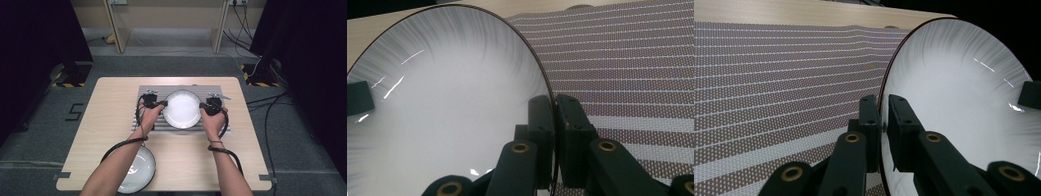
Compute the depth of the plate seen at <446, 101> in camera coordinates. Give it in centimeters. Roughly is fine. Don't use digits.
Eighteen centimetres
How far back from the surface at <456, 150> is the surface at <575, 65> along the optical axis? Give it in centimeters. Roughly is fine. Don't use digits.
Five centimetres
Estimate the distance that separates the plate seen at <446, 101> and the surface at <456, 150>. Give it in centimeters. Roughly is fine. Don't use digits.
Four centimetres
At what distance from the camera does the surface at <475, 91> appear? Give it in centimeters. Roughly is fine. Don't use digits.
Seventeen centimetres
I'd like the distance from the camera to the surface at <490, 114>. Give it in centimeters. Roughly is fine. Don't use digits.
Sixteen centimetres
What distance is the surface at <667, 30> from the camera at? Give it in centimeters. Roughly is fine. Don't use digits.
Twenty-one centimetres
